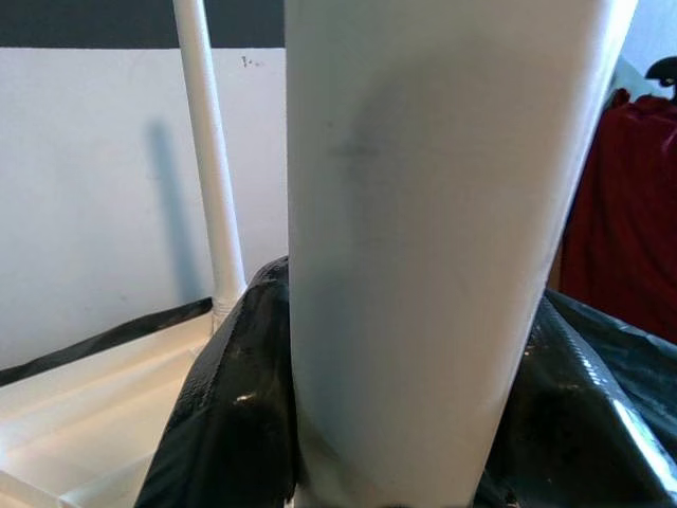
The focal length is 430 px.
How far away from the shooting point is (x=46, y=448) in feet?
1.213

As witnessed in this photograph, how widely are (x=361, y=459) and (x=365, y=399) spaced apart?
1.0 centimetres

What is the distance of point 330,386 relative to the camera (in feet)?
0.188

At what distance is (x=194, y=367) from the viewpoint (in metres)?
0.063

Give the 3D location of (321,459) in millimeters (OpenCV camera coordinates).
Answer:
(-3, 30, 62)

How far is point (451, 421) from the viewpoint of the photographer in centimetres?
5.6

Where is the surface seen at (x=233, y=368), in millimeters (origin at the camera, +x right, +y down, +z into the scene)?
(-15, 16, 60)

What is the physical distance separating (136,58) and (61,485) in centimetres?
43.3

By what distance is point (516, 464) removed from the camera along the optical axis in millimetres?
61

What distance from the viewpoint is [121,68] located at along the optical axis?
0.481 meters

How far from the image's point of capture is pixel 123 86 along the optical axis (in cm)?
49.0

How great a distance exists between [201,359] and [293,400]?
0.049 ft

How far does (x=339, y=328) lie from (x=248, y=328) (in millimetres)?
18

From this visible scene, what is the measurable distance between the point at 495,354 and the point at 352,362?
18 mm

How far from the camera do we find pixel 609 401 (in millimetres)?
55

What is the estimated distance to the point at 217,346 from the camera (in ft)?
0.211

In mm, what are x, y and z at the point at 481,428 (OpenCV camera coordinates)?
(19, 24, 59)

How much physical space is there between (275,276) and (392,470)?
1.42 inches
